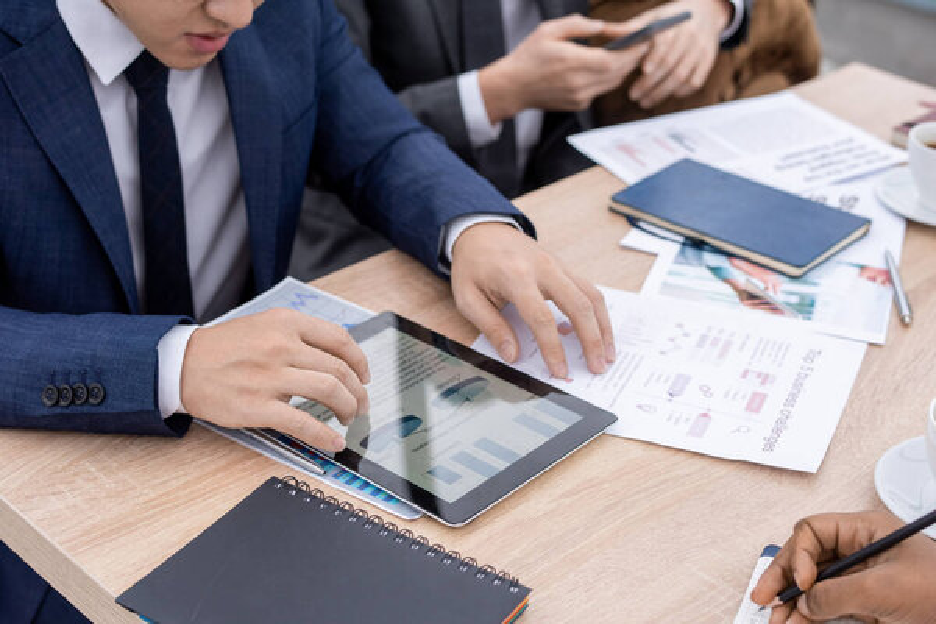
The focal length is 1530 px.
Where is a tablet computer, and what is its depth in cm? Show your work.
Location: (453, 421)
Endpoints: (303, 403), (584, 443)
Apparent span = √((584 - 303)² + (443 - 403)²) = 284 px
Actual span ≈ 17.3 cm
Depth = focal length · actual span / apparent span = 1530 · 17.3 / 284 = 93.2 cm
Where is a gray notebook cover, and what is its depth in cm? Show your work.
Location: (317, 570)
Endpoints: (117, 598), (529, 592)
Apparent span = √((529 - 117)² + (598 - 592)²) = 412 px
Actual span ≈ 22.1 cm
Depth = focal length · actual span / apparent span = 1530 · 22.1 / 412 = 82.1 cm
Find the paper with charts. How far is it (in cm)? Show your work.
Location: (709, 379)
Endpoints: (481, 339), (843, 404)
Apparent span = √((843 - 481)² + (404 - 339)²) = 368 px
Actual span ≈ 23.5 cm
Depth = focal length · actual span / apparent span = 1530 · 23.5 / 368 = 97.7 cm
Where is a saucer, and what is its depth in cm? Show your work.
Location: (907, 481)
Endpoints: (900, 443), (924, 532)
Apparent span = √((924 - 900)² + (532 - 443)²) = 92 px
Actual span ≈ 5.3 cm
Depth = focal length · actual span / apparent span = 1530 · 5.3 / 92 = 88.1 cm
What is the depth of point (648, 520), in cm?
87.1
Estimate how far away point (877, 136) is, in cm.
131.9
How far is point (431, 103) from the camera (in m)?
1.422
